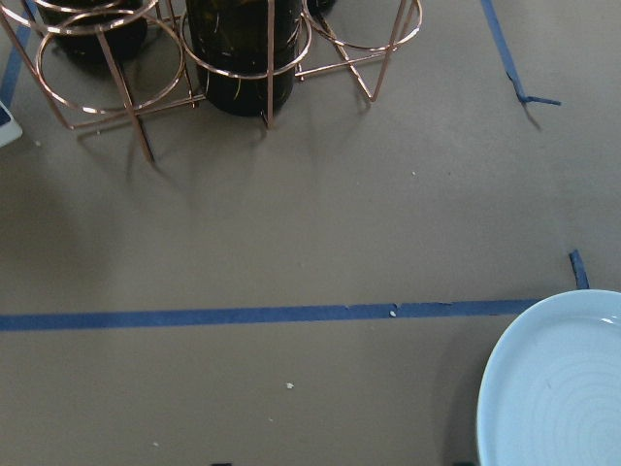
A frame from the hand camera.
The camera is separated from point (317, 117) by 0.346 meters.
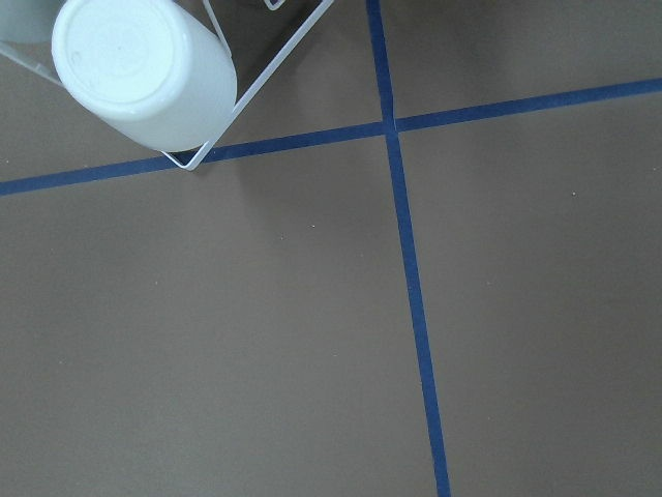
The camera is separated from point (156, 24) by 0.202 meters.
